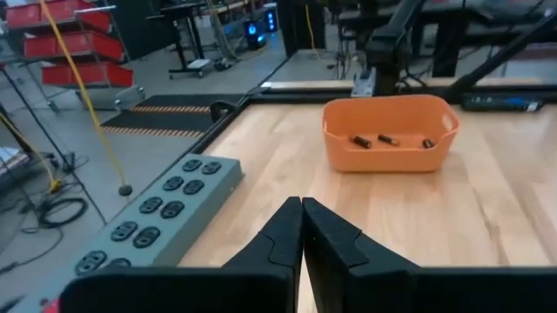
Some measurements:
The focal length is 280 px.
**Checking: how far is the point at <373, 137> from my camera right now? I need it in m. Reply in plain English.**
0.54m from the camera.

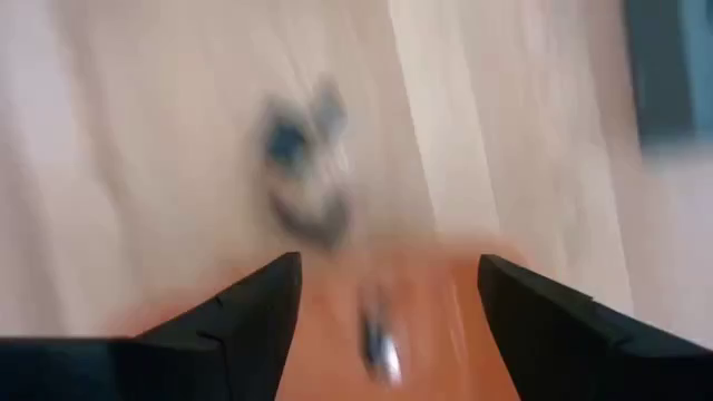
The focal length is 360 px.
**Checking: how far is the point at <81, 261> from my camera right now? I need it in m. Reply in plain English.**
0.21m from the camera.

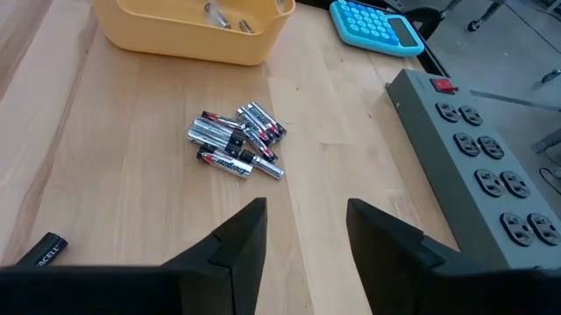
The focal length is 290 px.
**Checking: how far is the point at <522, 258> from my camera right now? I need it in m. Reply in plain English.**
0.25m from the camera.

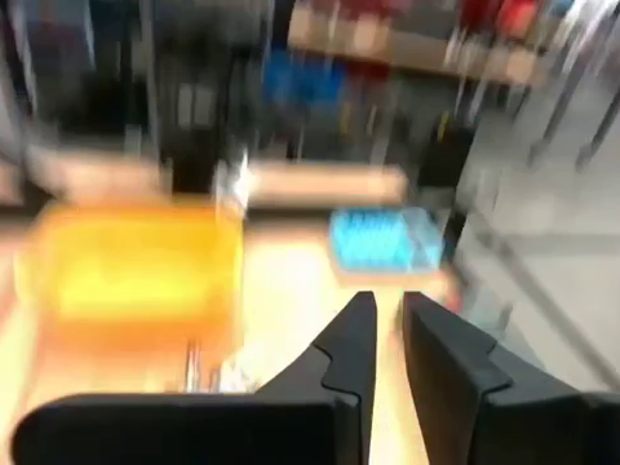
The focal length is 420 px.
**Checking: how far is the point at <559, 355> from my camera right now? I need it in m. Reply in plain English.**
1.62m from the camera.

